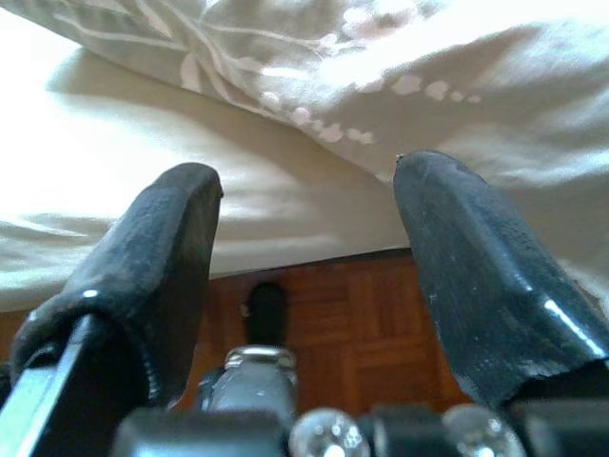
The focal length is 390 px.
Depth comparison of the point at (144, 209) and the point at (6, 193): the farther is the point at (6, 193).
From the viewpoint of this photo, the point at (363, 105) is 16cm away.
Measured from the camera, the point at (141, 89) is 25cm away.
